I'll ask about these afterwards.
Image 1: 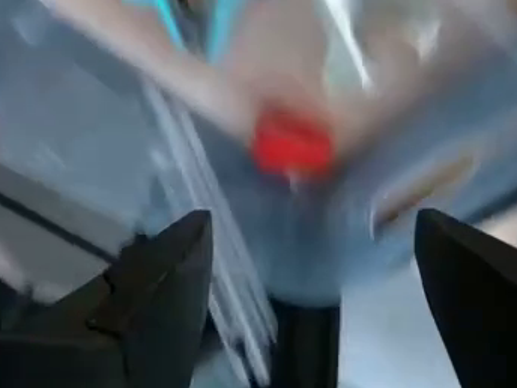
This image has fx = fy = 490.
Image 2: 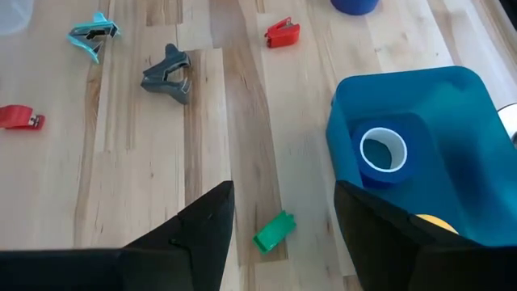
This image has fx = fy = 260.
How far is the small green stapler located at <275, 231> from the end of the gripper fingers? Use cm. about 12.4 cm
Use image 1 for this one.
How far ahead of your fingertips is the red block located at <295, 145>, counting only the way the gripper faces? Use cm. about 15.1 cm
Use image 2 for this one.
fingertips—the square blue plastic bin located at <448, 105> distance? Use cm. about 22.3 cm
